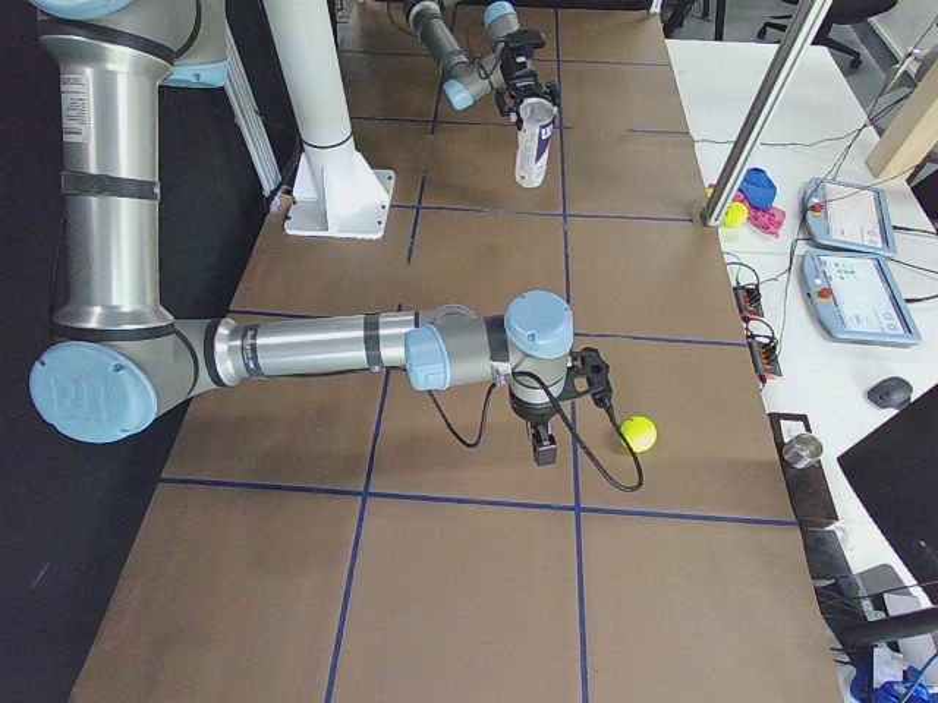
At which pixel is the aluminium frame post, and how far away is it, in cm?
(806, 25), 101.9 cm
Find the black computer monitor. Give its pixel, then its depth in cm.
(894, 470), 88.2 cm
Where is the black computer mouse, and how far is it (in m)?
(894, 393), 1.233 m
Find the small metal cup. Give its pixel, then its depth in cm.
(805, 450), 108.2 cm
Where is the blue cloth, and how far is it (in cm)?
(759, 189), 164.8 cm
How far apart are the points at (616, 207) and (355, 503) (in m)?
1.03
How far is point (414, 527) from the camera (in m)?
0.98
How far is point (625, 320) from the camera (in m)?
1.26
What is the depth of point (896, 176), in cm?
168.8
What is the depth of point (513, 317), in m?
0.59
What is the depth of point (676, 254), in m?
1.38
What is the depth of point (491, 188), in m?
1.52
